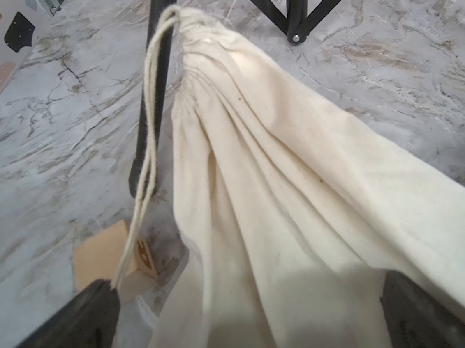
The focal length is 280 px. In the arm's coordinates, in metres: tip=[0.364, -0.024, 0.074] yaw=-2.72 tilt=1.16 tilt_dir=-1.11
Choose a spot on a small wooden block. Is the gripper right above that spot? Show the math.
Small wooden block: at (97, 255)
Going straight down, the gripper lands at: (262, 320)
Error right in the image ≈ -0.085 m
Error up in the image ≈ 0.025 m
Image right, in the arm's axes = (cos(yaw), sin(yaw)) = (cos(-2.72), sin(-2.72)) = (-0.912, -0.409)
Image up, in the arm's axes = (-sin(yaw), cos(yaw)) = (0.409, -0.912)
Move = error right × image right + error up × image up = -0.085 × (-0.912, -0.409) + 0.025 × (0.409, -0.912) = (0.088, 0.012) m
Target = tip + move = (0.364, -0.024) + (0.088, 0.012) = (0.452, -0.012) m
Length of the move = √(0.088² + 0.012²) = 0.089 m
Lined up (within 0.02 m)? 0.089 ≥ 0.02, so no
